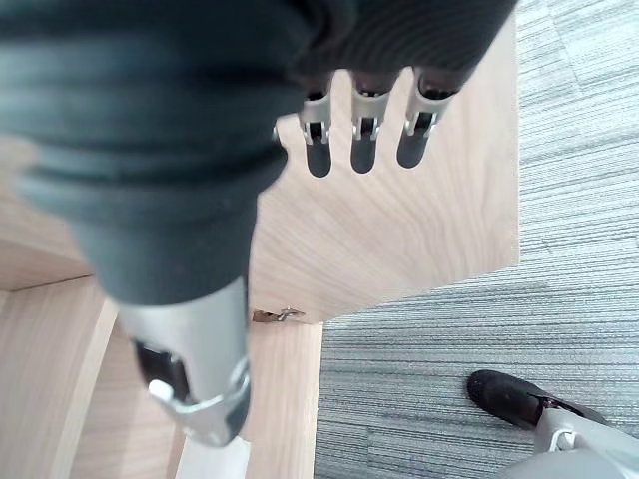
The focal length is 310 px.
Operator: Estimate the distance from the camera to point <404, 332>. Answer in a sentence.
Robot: I'd say 771 mm.
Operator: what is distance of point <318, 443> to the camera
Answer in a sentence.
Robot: That's 773 mm.
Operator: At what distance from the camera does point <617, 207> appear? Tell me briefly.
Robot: 666 mm from the camera.
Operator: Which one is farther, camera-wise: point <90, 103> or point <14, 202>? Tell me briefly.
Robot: Point <14, 202>.
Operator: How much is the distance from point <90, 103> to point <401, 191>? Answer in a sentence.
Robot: It comes to 253 mm.
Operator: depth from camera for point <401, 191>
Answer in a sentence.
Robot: Point <401, 191> sits about 270 mm away.
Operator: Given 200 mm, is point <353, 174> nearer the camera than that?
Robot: No.
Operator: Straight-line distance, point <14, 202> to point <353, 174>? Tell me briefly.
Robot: 241 mm or so.
